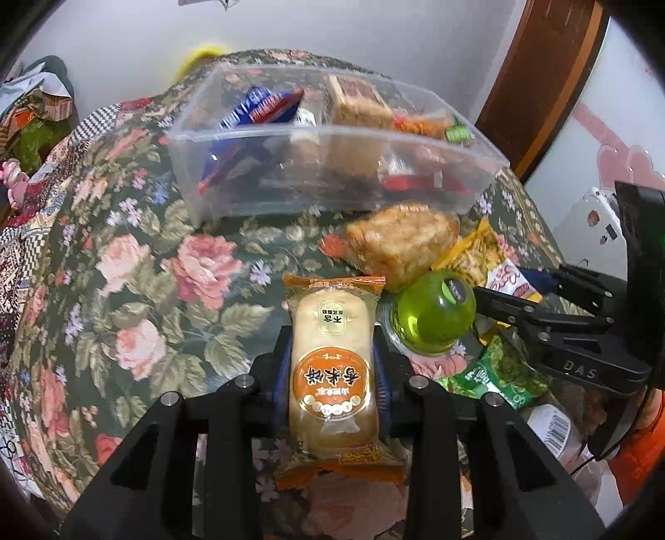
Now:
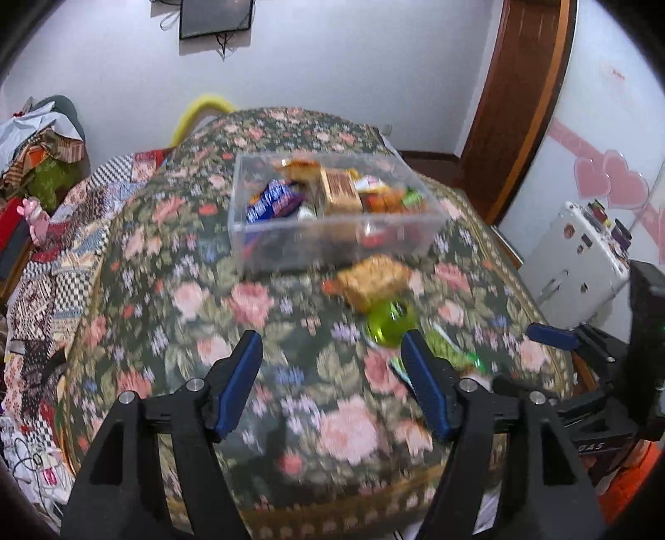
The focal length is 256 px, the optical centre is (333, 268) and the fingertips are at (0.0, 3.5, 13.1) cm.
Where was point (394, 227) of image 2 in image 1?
[430, 167]
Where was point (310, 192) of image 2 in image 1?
[311, 104]
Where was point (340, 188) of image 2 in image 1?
[358, 93]
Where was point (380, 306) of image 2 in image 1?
[419, 281]
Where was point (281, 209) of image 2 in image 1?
[263, 116]
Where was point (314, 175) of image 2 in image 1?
[318, 85]
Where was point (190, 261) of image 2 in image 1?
[131, 205]
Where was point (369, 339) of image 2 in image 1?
[395, 338]
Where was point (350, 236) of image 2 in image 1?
[368, 172]
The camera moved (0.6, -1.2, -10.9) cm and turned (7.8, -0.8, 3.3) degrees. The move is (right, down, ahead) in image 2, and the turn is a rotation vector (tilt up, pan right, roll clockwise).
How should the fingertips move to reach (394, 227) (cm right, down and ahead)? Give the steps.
Same point in image 1: (430, 167)
Lens distortion: too large to triangulate
Depth ~ 28.3 cm
Right of the camera ~ 6.9 cm
Down from the camera ~ -4.7 cm
Offset = (right, down, depth) - fingertips = (6.9, -4.7, 28.3) - (0.0, 3.5, 13.1) = (6.9, -8.2, 15.2) cm
Would the fingertips close on that exact spot? no
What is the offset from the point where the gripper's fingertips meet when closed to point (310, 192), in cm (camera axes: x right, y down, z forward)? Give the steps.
Same point in image 1: (311, 104)
Lens distortion: too large to triangulate
Depth ~ 27.7 cm
Right of the camera ~ -2.6 cm
Down from the camera ~ -8.4 cm
Offset = (right, down, depth) - fingertips = (-2.6, -8.4, 27.7) - (0.0, 3.5, 13.1) = (-2.6, -11.9, 14.6) cm
Would the fingertips close on that exact spot? no
